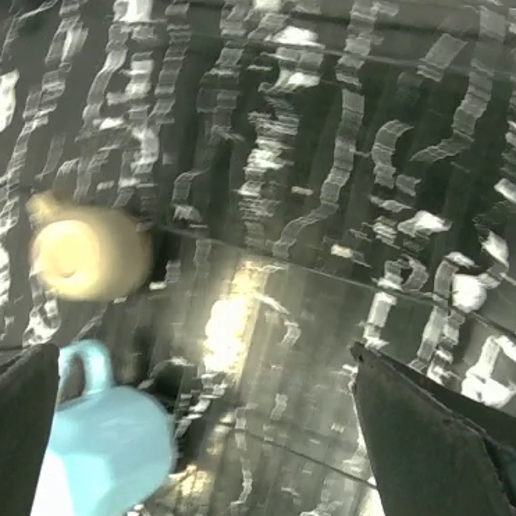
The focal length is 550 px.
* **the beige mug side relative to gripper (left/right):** left
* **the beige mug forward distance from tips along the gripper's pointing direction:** 0.155 metres
